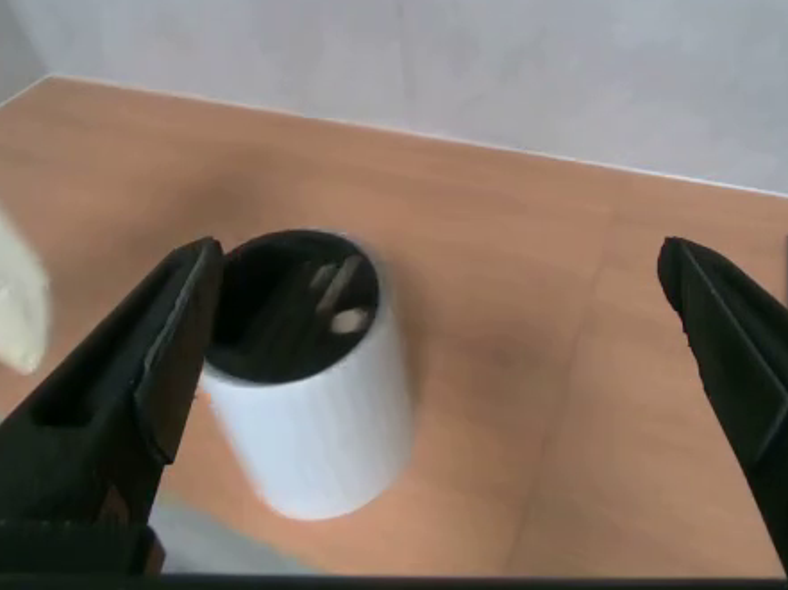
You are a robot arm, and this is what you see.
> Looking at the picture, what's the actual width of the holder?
For the holder, the width is 14.3 cm.
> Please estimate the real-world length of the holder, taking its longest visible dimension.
Measured end to end, the holder is approximately 24.4 cm.
